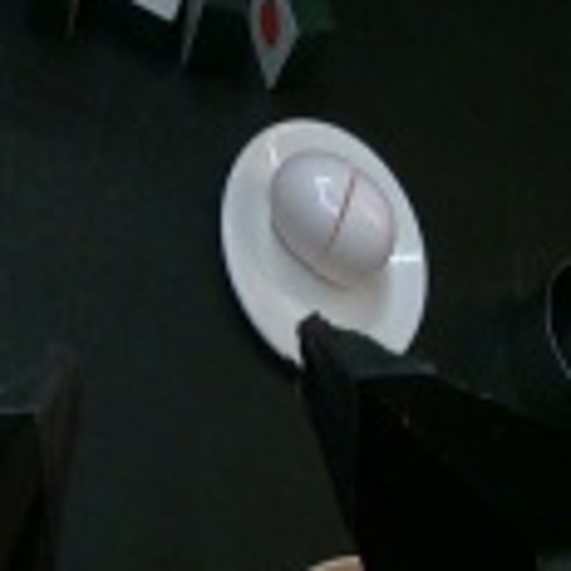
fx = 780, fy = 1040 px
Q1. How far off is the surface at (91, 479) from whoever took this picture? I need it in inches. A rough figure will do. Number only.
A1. 12

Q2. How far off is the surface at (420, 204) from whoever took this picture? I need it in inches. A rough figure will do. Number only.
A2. 16

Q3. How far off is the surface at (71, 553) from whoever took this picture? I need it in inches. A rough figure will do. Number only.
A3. 11

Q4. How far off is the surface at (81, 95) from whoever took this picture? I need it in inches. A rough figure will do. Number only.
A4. 14

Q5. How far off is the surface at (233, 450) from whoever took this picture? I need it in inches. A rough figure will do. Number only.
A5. 13

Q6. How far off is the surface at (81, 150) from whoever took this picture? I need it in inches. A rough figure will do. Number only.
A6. 13

